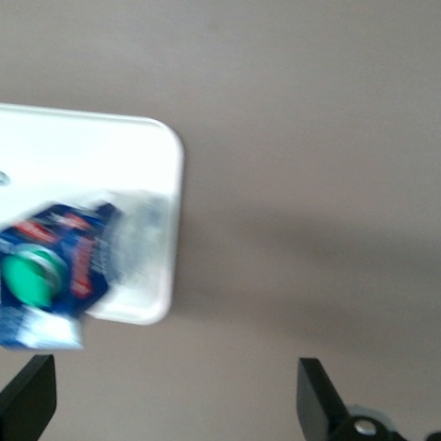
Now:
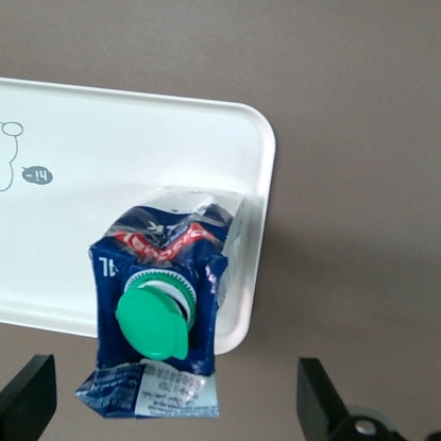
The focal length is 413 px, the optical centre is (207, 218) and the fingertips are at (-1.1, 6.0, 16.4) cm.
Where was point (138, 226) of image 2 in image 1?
[44, 218]
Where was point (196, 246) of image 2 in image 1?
[69, 232]
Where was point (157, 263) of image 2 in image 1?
[44, 244]
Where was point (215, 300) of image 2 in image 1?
[86, 270]
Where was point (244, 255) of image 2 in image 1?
[164, 242]
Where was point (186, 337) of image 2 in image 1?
[51, 295]
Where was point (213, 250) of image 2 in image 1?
[80, 235]
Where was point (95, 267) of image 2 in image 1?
out of view
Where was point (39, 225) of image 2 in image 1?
[1, 219]
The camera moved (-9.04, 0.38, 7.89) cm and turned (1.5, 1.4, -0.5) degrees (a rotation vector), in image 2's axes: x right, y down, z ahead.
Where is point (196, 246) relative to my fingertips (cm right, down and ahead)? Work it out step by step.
In image 1: (69, 232)
Lens distortion: small
Without the rotation = (69, 232) rotated by (-1.5, -1.4, 0.5) degrees = (57, 242)
Shift in x = 57 - 196 = -139 px
Pixels from centre = 57 - 207 = -150 px
Depth = (focal length · move right - pixels from centre · move ahead) / shift = (413 · (-9.04) - (-150) · 7.89) / (-139) = (-3733.52 - (-1183.5)) / (-139) = -2550.02 / (-139) = 18.3 cm
Right of the camera = (x - centre x) · depth / focal length = (196 - 207) · 18.3 / 413 = -0.5 cm
Down from the camera = (y - centre y) · depth / focal length = (246 - 218) · 18.3 / 413 = 1.2 cm
From the fingertips = (right, down, depth) - fingertips = (-0.5, 1.2, 18.3) - (-1.1, 6.0, 16.4) = (0.6, -4.8, 1.9) cm
Between the fingers? no
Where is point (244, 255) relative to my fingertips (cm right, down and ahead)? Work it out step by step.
In image 1: (164, 242)
Lens distortion: small
Without the rotation = (164, 242) rotated by (-1.5, -1.4, 0.5) degrees = (153, 253)
Shift in x = 153 - 244 = -91 px
Pixels from centre = 153 - 207 = -54 px
Depth = (focal length · move right - pixels from centre · move ahead) / shift = (413 · (-9.04) - (-54) · 7.89) / (-91) = (-3733.52 - (-426.06)) / (-91) = -3307.46 / (-91) = 36.3 cm
Right of the camera = (x - centre x) · depth / focal length = (244 - 207) · 36.3 / 413 = 3.3 cm
Down from the camera = (y - centre y) · depth / focal length = (255 - 218) · 36.3 / 413 = 3.3 cm
From the fingertips = (right, down, depth) - fingertips = (3.3, 3.3, 36.3) - (-1.1, 6.0, 16.4) = (4.4, -2.7, 19.9) cm
Between the fingers? no
